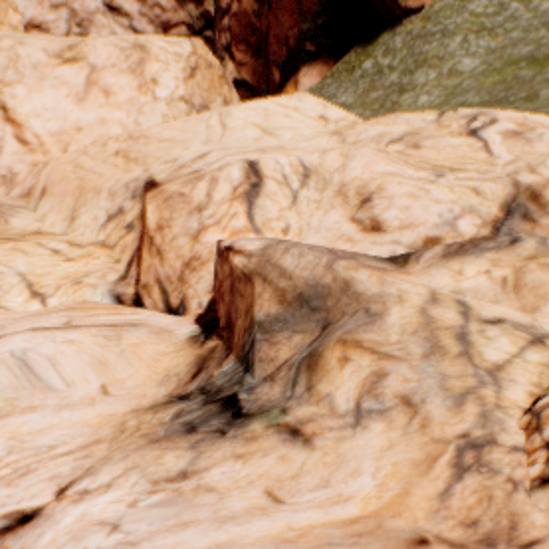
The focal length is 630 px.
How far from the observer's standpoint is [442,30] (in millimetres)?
32852

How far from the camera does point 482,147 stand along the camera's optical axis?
50.2 ft

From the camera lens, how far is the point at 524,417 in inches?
248

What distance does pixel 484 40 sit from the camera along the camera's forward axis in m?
30.9

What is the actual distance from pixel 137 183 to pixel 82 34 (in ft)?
163

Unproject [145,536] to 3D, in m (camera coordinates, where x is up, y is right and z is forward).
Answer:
(-2.47, -1.20, 5.78)

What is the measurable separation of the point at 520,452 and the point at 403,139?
12.3m

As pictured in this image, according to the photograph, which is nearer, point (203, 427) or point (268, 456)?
point (268, 456)

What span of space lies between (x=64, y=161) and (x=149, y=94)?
21.8 feet

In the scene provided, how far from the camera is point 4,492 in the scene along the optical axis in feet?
27.1

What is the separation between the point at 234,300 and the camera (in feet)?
37.2

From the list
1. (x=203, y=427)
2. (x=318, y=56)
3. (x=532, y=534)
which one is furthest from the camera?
(x=318, y=56)

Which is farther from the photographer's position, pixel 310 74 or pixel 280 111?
pixel 310 74

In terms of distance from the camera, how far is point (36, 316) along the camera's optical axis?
14485 millimetres

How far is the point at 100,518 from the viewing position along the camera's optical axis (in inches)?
259

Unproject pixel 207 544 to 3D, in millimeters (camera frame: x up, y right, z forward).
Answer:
(-2392, -590, 5385)

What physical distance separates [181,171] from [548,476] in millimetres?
14161

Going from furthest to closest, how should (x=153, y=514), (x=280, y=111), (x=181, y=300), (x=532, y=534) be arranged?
1. (x=280, y=111)
2. (x=181, y=300)
3. (x=153, y=514)
4. (x=532, y=534)

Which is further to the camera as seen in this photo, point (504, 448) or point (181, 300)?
point (181, 300)

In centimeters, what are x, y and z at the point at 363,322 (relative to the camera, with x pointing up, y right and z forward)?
(-70, 128, 883)

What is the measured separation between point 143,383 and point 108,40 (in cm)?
2459

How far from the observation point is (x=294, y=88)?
1691 inches

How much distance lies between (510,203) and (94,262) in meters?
10.7
